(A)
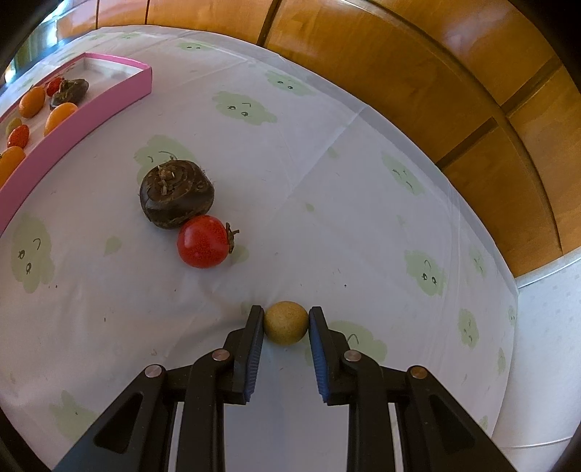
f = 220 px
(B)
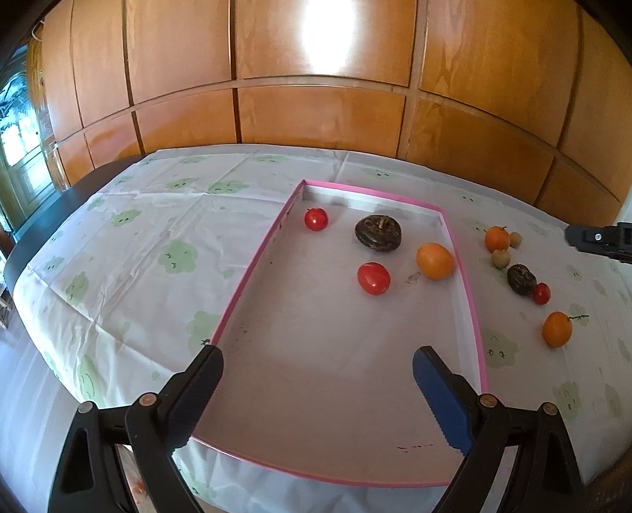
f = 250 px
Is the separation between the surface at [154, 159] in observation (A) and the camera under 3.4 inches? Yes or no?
no
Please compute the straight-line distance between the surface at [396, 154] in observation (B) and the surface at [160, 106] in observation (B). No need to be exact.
25 inches
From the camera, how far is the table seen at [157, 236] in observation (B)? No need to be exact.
11 inches
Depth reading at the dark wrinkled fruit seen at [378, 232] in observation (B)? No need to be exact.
10 inches
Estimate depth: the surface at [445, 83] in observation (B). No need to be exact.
14 inches
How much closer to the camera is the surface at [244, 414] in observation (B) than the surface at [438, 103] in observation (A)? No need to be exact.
3 inches
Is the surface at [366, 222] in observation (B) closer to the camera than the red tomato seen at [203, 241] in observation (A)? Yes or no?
no
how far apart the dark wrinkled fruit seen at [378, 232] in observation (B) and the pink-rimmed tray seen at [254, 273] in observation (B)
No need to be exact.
5 inches
